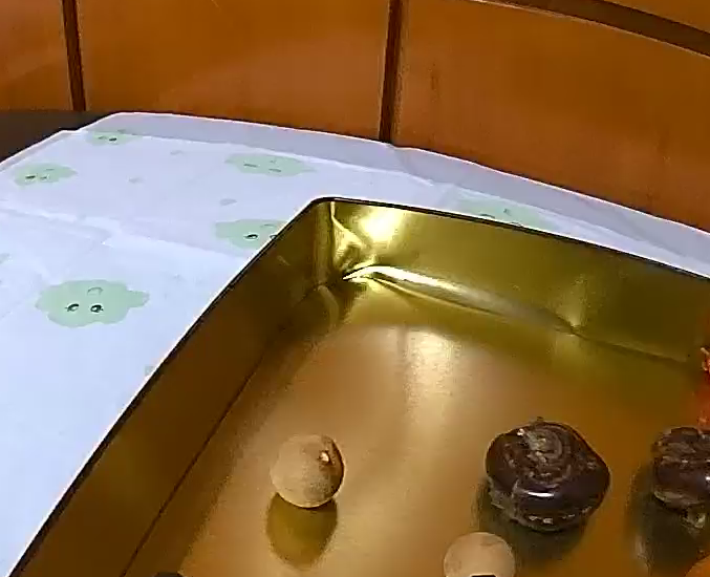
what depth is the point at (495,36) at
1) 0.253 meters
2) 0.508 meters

2) 0.508 meters

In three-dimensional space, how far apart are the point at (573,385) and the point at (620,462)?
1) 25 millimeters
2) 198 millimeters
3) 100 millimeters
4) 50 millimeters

4) 50 millimeters

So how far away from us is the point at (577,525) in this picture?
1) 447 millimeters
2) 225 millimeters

2) 225 millimeters

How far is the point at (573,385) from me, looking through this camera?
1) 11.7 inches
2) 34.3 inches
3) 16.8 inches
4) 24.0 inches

1) 11.7 inches

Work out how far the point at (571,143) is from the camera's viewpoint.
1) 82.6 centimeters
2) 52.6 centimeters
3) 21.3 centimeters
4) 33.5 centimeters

2) 52.6 centimeters

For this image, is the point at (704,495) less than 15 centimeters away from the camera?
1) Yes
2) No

2) No

